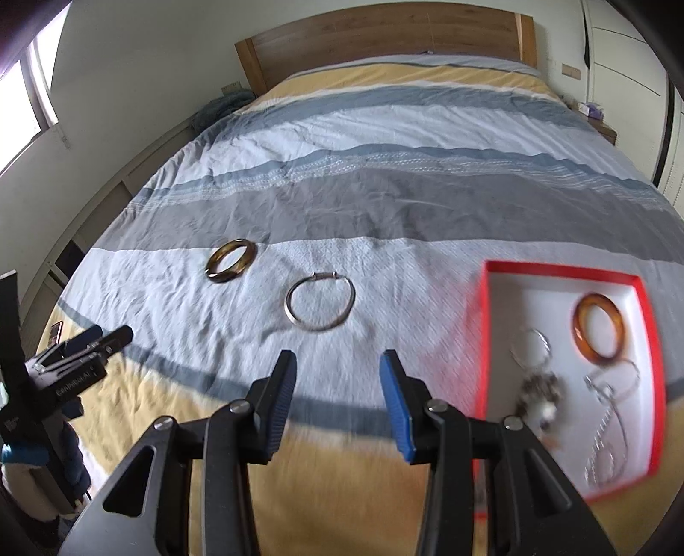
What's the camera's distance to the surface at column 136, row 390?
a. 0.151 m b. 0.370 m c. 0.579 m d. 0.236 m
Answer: d.
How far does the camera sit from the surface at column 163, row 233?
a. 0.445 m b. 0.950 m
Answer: a.
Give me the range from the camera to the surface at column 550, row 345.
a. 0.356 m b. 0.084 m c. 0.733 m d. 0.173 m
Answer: d.
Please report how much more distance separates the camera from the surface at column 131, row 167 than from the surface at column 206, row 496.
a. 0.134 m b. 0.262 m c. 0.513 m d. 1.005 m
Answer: d.
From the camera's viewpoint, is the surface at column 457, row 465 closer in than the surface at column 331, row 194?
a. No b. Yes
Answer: b.
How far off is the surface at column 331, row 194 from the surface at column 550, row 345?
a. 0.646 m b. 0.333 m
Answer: b.
